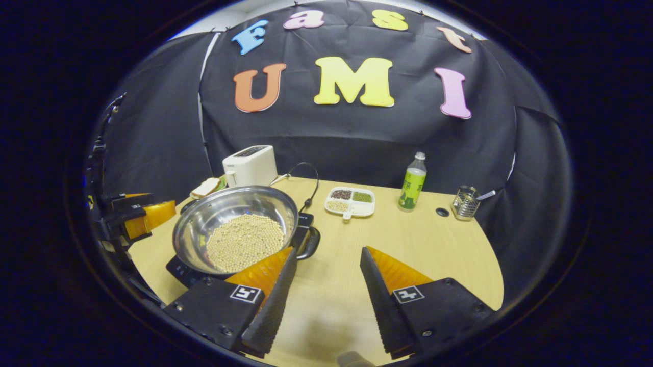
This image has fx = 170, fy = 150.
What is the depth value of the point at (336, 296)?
24.3 centimeters
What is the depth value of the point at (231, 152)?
78.6 centimeters
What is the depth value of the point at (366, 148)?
69.0 centimeters
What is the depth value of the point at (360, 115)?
62.8 centimeters
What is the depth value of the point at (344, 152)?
71.4 centimeters
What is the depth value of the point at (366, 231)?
42.3 centimeters
